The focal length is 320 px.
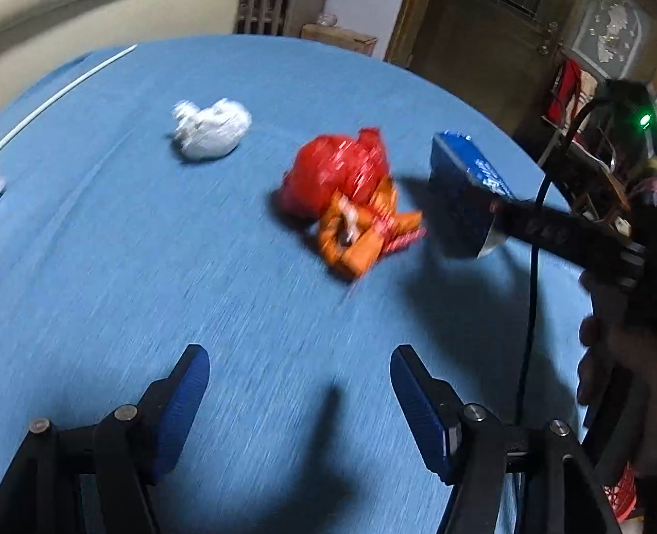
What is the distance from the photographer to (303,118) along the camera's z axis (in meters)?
0.30

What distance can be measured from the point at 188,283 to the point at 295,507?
0.13 m

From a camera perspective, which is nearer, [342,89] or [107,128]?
[107,128]

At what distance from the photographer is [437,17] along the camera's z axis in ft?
5.58

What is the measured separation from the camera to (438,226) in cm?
24.6

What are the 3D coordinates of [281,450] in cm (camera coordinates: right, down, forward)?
(-1.9, 8.4, 12.6)

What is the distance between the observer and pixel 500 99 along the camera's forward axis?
6.097 ft

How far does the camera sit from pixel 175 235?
18.1 centimetres

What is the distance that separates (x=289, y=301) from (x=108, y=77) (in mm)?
429

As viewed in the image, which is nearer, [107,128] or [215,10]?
[107,128]

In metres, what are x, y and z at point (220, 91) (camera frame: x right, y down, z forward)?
(-0.122, -0.206, 0.312)

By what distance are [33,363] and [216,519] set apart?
125 mm

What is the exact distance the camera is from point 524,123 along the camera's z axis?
188.4cm

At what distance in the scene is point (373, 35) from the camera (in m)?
1.96

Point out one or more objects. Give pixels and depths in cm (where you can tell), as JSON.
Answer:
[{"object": "beige sofa", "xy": [15, 7]}, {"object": "round blue table", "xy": [144, 301], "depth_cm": 15.0}, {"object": "red mesh basket", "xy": [623, 497]}, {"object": "white paper ball", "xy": [211, 128], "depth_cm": 20.6}, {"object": "blue toothpaste box", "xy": [463, 193], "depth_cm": 21.7}]

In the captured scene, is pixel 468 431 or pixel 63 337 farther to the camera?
pixel 63 337

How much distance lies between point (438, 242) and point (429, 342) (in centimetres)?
8.7

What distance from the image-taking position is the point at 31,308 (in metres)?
0.12
